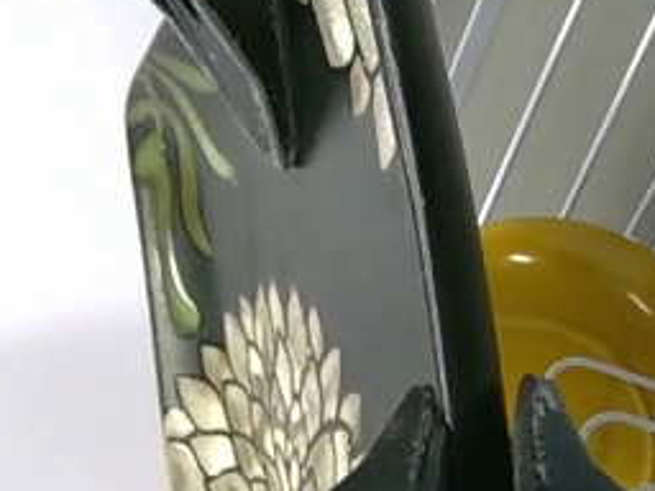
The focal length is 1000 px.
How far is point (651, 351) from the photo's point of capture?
318 mm

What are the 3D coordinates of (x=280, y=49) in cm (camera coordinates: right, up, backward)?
(-0.9, 4.0, -21.0)

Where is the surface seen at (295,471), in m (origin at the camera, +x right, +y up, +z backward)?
(-0.007, -0.054, -0.239)

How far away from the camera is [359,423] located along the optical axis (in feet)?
0.66

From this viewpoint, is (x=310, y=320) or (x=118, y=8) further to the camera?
(x=118, y=8)

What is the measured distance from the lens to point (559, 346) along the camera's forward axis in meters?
0.33

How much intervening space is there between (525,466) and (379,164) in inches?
3.56

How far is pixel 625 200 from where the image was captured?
0.45 m

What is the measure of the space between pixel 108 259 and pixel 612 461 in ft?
1.76

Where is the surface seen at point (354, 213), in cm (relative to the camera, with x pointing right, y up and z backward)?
(0.6, 0.6, -20.0)

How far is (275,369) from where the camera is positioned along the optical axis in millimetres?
248

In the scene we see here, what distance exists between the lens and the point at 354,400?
20.5 centimetres

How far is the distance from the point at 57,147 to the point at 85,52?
72 mm

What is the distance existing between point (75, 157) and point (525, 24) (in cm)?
34.5

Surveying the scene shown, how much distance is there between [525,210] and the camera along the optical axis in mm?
536

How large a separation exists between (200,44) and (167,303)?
0.10 meters

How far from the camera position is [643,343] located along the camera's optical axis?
319 mm

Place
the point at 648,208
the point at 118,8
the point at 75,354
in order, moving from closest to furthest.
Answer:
the point at 648,208 < the point at 118,8 < the point at 75,354

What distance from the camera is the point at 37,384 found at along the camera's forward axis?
82.8 cm

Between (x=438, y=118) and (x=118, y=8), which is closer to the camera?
(x=438, y=118)

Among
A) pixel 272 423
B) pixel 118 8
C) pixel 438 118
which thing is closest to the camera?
pixel 438 118

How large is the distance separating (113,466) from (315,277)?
2.292ft

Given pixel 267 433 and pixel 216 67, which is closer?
pixel 216 67
